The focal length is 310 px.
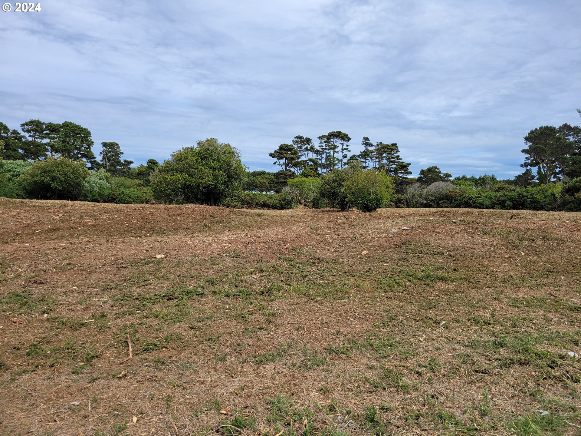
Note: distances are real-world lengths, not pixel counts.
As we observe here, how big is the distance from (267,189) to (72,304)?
35892 mm

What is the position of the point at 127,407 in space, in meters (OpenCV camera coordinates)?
(-1.25, 1.46, 2.41)

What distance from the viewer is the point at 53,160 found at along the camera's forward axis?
53.9ft

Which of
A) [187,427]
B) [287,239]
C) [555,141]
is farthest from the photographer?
[555,141]

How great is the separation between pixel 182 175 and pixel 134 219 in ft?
20.8

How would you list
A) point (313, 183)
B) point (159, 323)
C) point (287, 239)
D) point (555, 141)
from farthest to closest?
point (555, 141)
point (313, 183)
point (287, 239)
point (159, 323)

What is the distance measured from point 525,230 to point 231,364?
22.7 feet

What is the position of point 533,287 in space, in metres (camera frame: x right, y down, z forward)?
(3.61, 1.03, 4.66)

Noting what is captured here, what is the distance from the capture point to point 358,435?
2.07 metres

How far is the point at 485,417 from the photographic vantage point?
2.23m

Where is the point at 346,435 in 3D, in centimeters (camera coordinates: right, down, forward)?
(37, 143, 206)

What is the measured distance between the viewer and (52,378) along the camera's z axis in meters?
2.85

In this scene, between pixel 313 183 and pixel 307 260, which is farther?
pixel 313 183

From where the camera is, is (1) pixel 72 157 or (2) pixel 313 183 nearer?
(2) pixel 313 183

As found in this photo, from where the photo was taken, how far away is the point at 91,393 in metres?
2.61

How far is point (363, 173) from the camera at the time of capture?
52.8ft

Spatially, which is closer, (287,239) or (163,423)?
(163,423)

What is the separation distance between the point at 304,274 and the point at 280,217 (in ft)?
21.2

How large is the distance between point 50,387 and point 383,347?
3.10 metres

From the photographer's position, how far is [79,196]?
58.0ft

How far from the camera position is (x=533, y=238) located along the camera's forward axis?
636cm

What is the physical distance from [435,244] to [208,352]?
4928mm

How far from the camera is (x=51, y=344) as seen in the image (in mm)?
3420
